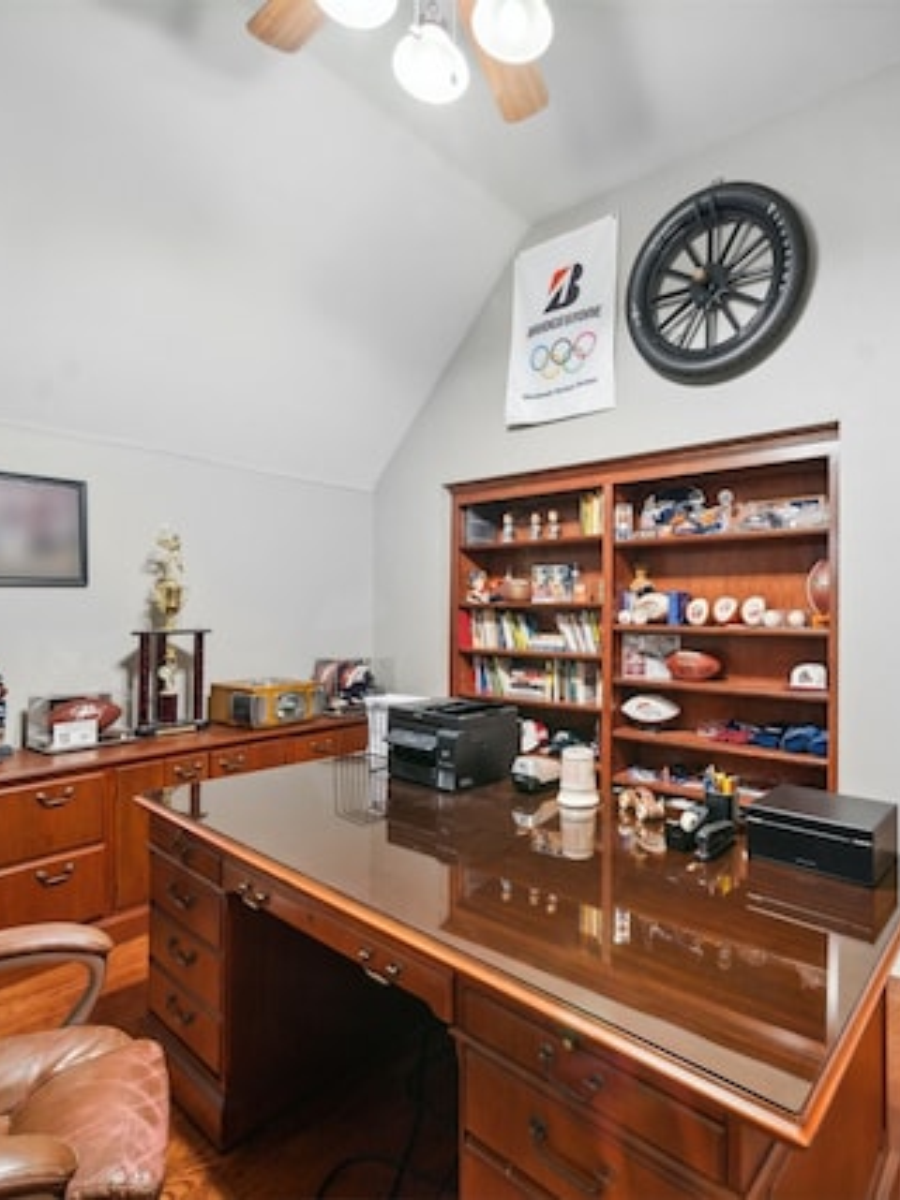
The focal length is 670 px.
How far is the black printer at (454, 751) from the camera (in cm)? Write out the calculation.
Edges: (386, 743), (520, 743)
Physical size: about 40.2 cm
Apparent size = 520 - 386 = 134 px
Depth = focal length * physical size / apparent size = 670 * 40.2 / 134 = 201.0 cm
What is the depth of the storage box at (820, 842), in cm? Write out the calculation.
Edges: (744, 818), (898, 847)
Physical size: about 32.2 cm
Apparent size = sqrt((898 - 744)^2 + (847 - 818)^2) = 157 px
Depth = focal length * physical size / apparent size = 670 * 32.2 / 157 = 137.4 cm
